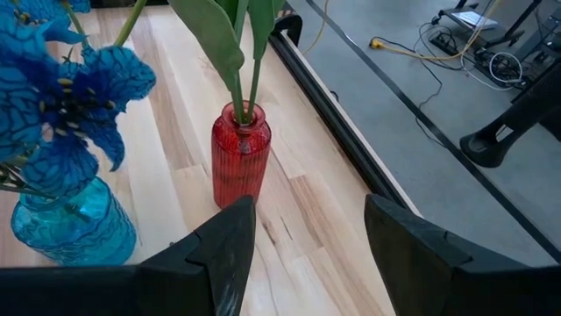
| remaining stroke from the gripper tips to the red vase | 0.128 m. |
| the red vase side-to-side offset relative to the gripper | Left: 0.047 m. |
